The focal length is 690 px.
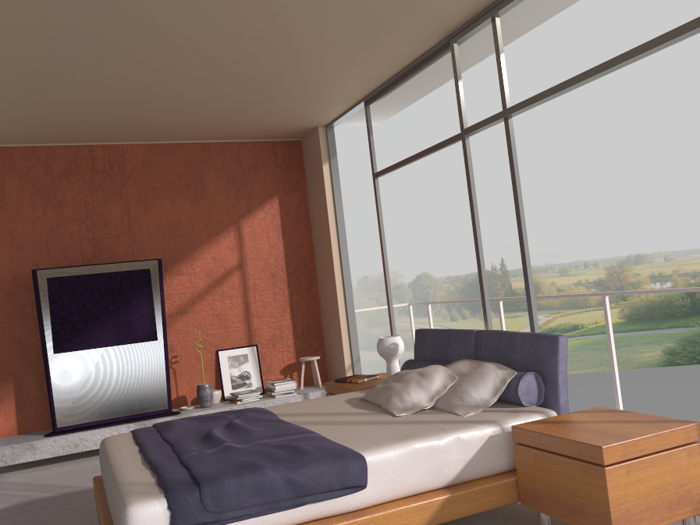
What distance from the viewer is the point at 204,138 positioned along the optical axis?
7650 mm

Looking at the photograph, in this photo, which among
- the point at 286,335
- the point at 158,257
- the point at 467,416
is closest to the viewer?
the point at 467,416

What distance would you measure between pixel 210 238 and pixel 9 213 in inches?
79.3

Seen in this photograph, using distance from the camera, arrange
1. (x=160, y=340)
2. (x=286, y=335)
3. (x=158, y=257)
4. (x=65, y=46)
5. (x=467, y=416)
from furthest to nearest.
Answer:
1. (x=286, y=335)
2. (x=158, y=257)
3. (x=160, y=340)
4. (x=65, y=46)
5. (x=467, y=416)

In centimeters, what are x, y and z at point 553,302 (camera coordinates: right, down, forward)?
(684, 133, 2319)

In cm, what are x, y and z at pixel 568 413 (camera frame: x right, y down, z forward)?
(112, 77, 353)

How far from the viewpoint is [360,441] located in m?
3.44

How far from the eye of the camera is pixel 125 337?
6.87 m

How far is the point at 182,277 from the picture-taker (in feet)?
24.8

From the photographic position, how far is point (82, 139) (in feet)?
23.3

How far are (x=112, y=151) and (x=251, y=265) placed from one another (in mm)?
1925

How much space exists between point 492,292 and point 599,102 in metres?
7.26

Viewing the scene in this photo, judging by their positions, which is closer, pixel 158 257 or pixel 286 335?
pixel 158 257

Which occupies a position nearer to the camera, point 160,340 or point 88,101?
point 88,101

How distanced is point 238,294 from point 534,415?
15.6ft

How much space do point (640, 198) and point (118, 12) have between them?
21.2 m

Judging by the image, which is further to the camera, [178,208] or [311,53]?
[178,208]

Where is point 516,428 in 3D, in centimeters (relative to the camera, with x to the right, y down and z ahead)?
(81, 81, 338)

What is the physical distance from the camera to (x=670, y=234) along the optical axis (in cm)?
2215

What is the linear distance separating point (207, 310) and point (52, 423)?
6.26 ft

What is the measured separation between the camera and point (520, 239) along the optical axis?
4757 millimetres

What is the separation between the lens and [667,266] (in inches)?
873

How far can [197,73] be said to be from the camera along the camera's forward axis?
18.0 feet
